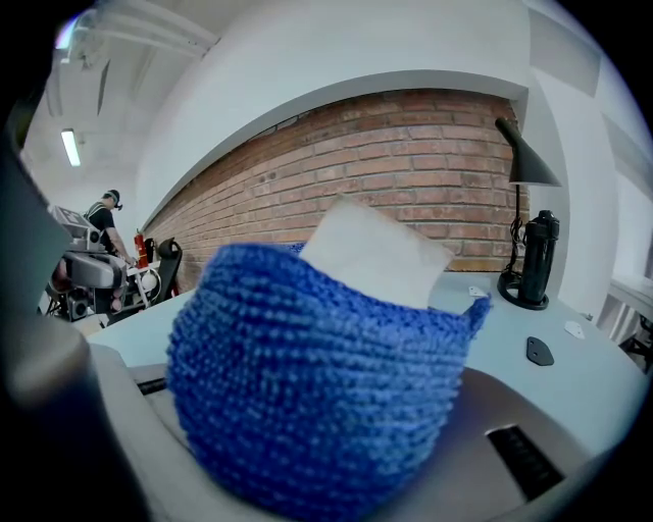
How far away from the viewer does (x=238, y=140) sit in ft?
1.982

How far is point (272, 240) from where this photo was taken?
0.742m

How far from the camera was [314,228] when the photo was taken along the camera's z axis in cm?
63.6

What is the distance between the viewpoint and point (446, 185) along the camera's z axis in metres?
0.412

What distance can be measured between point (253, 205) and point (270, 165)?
224 millimetres

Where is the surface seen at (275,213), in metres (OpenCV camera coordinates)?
(-0.239, -0.218, 0.701)

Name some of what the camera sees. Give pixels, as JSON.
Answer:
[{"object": "blue looped-pile cloth", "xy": [316, 387]}]

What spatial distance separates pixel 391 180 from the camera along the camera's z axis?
0.482 m

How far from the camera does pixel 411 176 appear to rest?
452mm

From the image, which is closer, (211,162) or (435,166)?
(435,166)

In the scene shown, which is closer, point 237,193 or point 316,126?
point 316,126

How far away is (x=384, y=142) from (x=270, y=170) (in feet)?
1.688

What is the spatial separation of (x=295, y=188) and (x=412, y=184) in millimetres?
467

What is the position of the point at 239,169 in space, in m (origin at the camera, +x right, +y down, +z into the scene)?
(-0.492, -0.507, 0.735)

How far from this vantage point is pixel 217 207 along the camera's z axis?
0.874m

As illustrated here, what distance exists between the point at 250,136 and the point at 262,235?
0.514m

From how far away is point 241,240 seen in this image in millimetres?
836

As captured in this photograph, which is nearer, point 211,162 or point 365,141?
point 365,141
